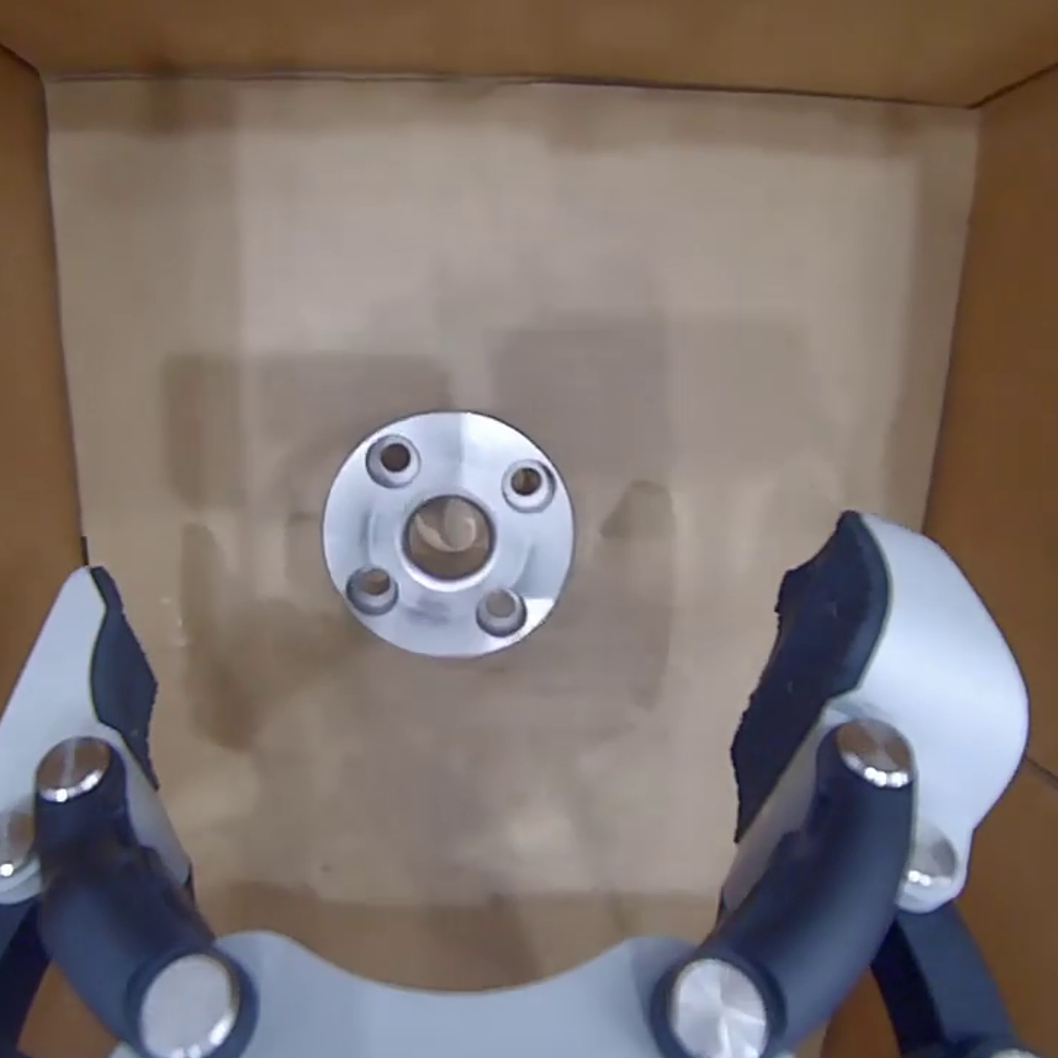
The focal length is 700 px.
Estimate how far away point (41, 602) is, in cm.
15.7
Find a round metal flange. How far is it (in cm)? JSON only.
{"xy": [451, 529], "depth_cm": 16.6}
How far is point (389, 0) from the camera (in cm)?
11.8
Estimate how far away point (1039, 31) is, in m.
0.11
